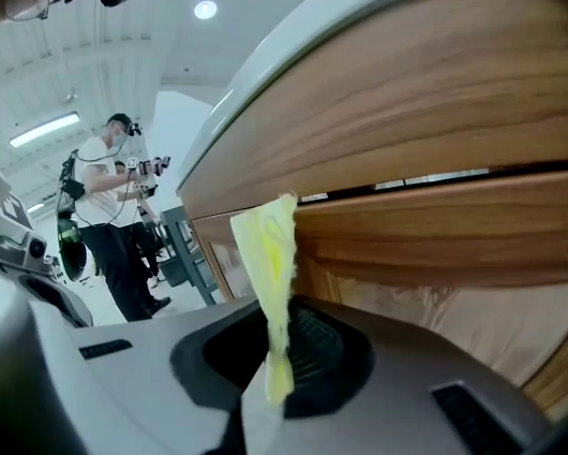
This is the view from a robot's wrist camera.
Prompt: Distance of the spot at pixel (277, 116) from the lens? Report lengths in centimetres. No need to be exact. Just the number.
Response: 8

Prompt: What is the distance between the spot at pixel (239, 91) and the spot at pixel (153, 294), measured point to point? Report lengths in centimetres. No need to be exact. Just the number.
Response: 224

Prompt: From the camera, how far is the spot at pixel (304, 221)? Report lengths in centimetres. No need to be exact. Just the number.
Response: 10

